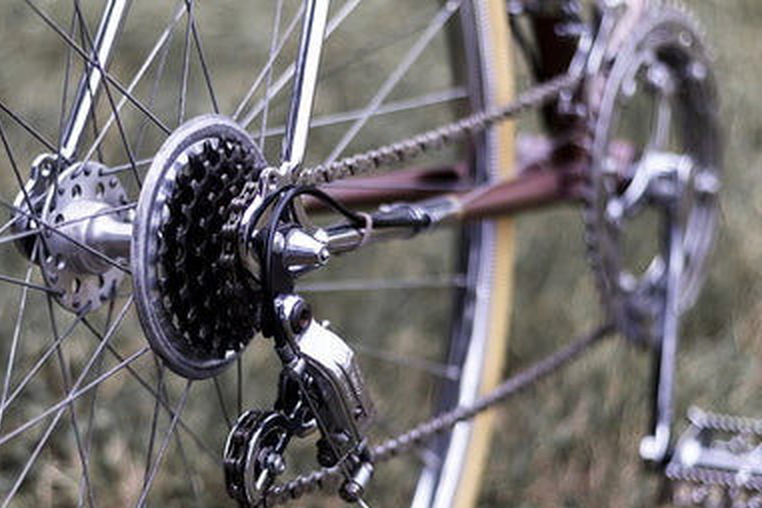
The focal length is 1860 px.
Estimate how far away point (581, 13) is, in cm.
132.1
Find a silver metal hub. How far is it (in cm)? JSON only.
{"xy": [87, 237], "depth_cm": 100.8}
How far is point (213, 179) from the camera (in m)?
0.982
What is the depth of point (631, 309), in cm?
139.8
